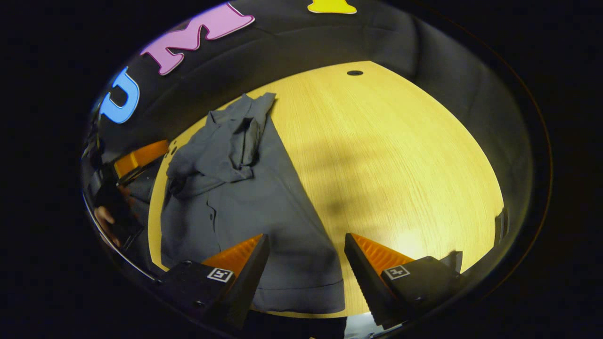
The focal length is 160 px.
Pick the farther one: the table seen at (400, 155) or the sleeve seen at (221, 150).
the sleeve
Of the surface at (370, 118) and the surface at (291, 252), which sits deeper in the scene?
the surface at (370, 118)
Depth ordering question: the surface at (279, 111) in front of the surface at (201, 161) relative to the camera?
nope
Can you estimate how far the table seen at (400, 155) is from the sleeve seen at (221, 150)?
roughly 12.9 in
What's the distance from my viewpoint to the surface at (339, 158)?
roughly 9.2 in
